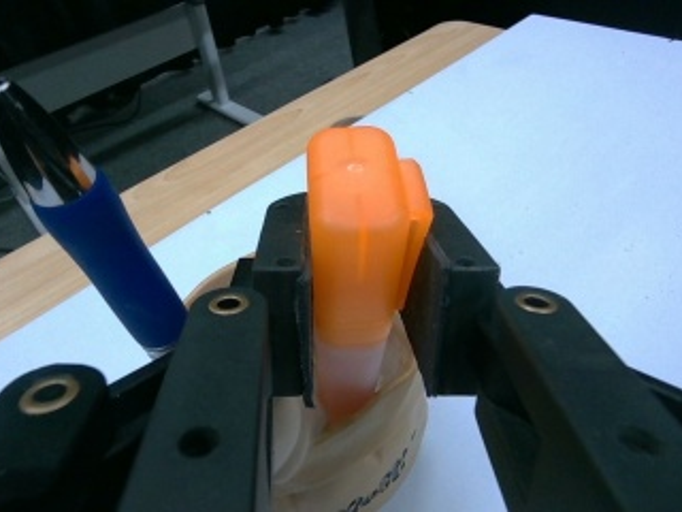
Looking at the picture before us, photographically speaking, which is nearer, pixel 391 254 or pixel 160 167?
pixel 391 254

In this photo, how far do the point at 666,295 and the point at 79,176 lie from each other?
9.74 inches

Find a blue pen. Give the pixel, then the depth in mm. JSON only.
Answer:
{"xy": [111, 257], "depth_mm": 74}

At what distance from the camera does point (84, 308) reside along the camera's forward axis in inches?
9.61

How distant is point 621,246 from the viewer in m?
0.245

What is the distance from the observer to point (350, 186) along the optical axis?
3.44 inches

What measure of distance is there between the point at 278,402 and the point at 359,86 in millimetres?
399

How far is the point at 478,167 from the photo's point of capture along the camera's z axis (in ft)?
0.996

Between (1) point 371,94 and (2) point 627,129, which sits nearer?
(2) point 627,129

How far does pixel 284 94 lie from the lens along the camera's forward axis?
5.941ft

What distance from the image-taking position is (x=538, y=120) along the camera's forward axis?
1.102ft

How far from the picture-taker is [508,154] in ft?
1.019

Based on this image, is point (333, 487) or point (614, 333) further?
point (614, 333)

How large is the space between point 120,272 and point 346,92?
0.388 metres

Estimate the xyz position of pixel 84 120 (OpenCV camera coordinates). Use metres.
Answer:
(-1.042, -0.548, 1.823)

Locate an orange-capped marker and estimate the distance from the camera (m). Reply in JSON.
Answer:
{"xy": [354, 244], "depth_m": 0.083}

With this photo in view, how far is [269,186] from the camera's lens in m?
0.307

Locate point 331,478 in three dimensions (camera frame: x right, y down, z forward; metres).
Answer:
(-0.002, 0.052, 0.108)

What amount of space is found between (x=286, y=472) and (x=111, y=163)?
171.4 centimetres
